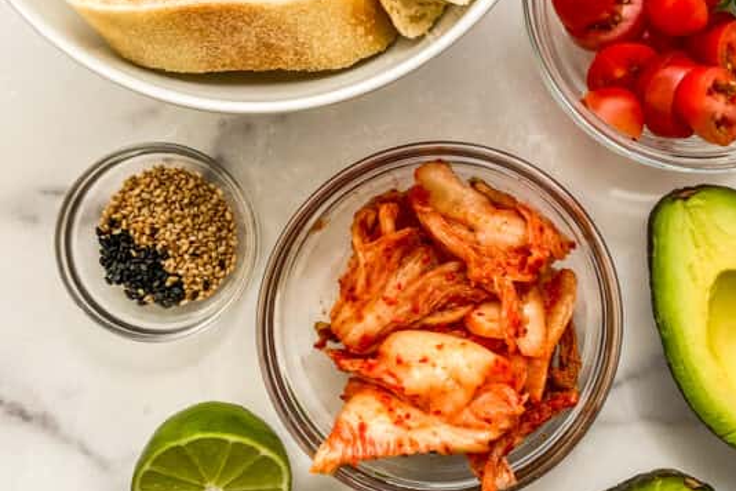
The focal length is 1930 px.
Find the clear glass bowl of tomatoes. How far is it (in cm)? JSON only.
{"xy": [685, 11], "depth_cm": 61.4}
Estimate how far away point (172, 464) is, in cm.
63.9
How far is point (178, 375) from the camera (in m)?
0.67
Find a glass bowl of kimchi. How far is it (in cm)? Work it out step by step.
Location: (437, 326)
Edge pixels: (325, 471), (550, 179)
Size in pixels = √((550 − 325)² + (471 − 179)²) = 369 px
Actual size ≈ 12.1 cm
Depth = focal length × actual size ÷ size in pixels = 1930 × 12.1 ÷ 369 = 63.3 cm
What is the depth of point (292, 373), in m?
0.66
